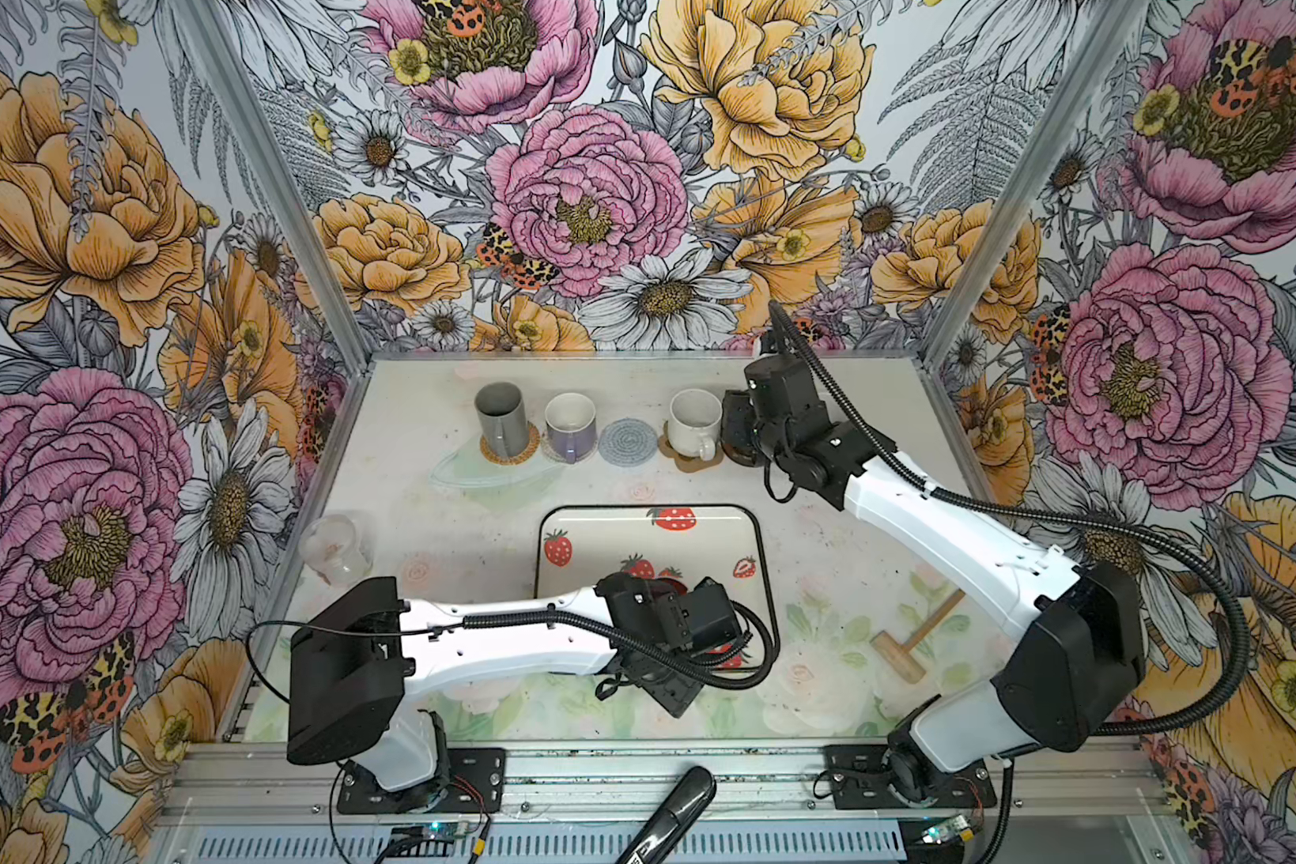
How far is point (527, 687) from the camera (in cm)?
82.8
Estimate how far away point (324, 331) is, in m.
1.16
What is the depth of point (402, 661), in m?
0.42
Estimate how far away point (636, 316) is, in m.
1.22
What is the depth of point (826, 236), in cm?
107.9
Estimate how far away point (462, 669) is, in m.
0.46
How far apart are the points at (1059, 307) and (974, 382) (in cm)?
25.4
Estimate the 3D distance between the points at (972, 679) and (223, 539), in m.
1.07
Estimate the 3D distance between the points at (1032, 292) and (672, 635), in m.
0.86
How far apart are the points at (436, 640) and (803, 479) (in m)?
0.37
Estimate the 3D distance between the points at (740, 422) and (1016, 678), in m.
0.38
